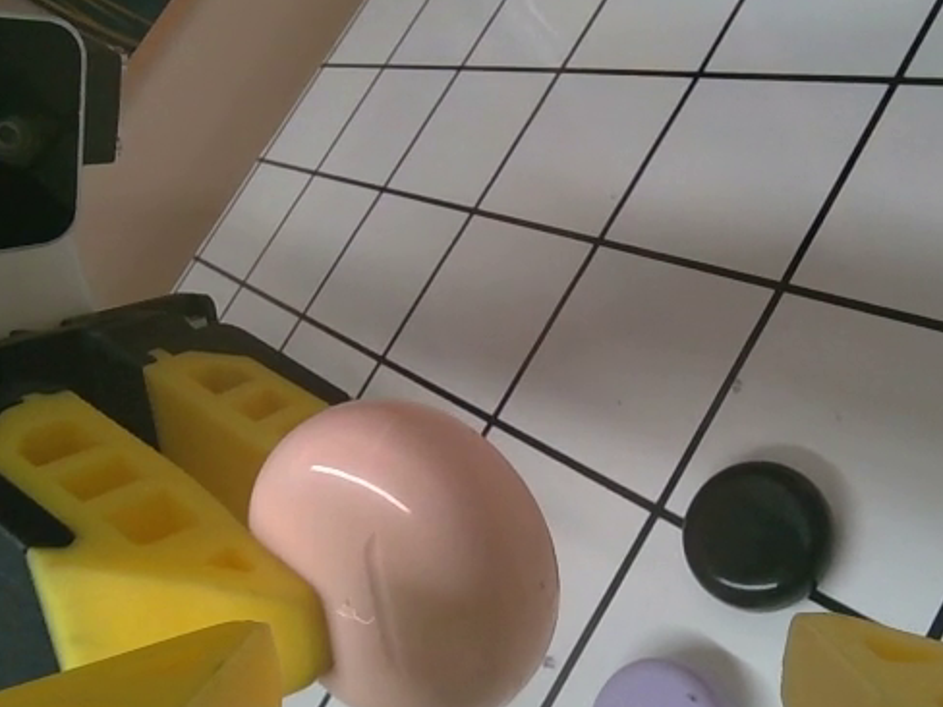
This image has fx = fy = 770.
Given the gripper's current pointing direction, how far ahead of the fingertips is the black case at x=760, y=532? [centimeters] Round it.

about 13 cm

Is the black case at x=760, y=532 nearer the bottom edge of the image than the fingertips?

no

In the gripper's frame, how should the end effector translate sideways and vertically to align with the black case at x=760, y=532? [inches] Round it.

3 in right / 3 in down

